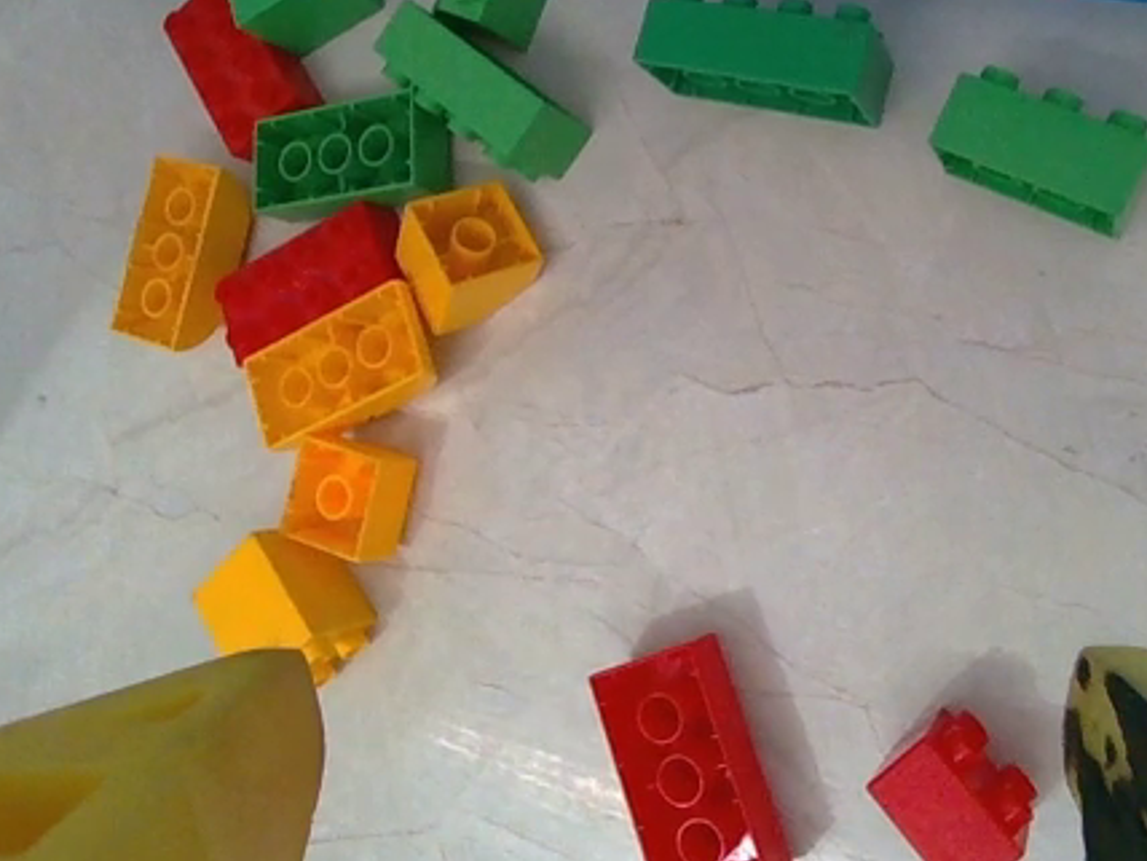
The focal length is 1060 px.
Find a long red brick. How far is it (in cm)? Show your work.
Position in the image: (687, 773)
Edges: (628, 802), (758, 760)
Size in the image = sqrt((758 - 628)^2 + (802 - 760)^2) = 137 px
True size: about 3.5 cm
Distance from the camera = focal length * true size / size in the image = 1060 * 3.5 / 137 = 27.1 cm
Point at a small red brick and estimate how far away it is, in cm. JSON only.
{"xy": [955, 806], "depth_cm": 23.5}
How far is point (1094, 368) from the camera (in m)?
0.264
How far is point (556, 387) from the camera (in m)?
0.320
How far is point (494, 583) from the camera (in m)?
0.320
